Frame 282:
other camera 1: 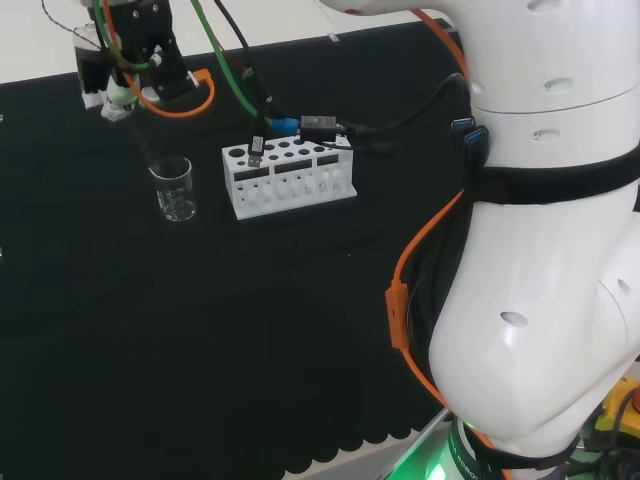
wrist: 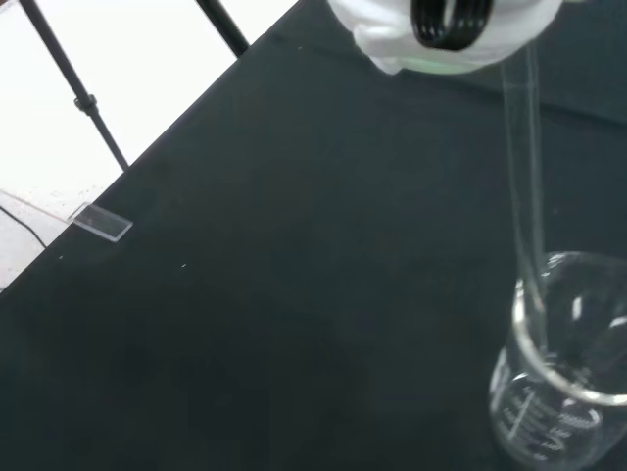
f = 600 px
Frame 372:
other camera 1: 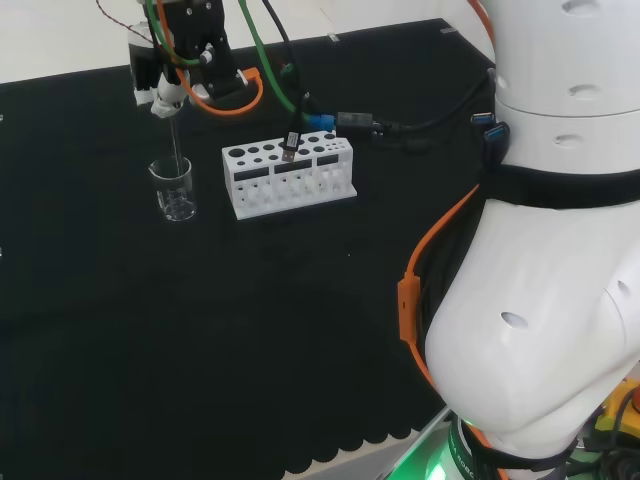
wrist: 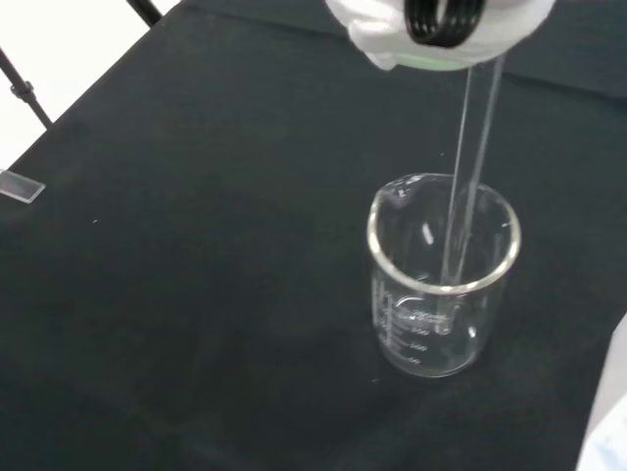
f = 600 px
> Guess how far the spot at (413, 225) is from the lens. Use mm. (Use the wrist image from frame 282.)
407 mm
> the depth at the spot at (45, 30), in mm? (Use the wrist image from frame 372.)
1203 mm
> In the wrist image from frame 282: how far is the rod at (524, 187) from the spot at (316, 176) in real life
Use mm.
147 mm
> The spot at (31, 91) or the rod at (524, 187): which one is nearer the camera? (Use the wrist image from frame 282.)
The rod at (524, 187)
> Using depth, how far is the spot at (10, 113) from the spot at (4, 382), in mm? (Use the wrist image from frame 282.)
1672 mm
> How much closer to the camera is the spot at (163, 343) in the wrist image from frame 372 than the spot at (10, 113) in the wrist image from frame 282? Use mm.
1440 mm
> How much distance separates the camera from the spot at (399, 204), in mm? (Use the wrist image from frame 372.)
301 mm
